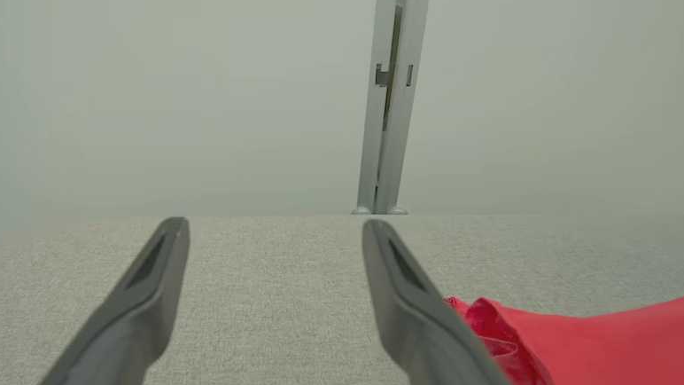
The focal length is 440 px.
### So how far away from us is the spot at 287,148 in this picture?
782 millimeters

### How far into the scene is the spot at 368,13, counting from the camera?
715 millimeters

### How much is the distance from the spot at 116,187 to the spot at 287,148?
331 millimeters

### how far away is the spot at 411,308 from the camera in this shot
82 millimeters

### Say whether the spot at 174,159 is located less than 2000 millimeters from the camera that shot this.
yes

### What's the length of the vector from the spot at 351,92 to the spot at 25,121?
577 millimeters

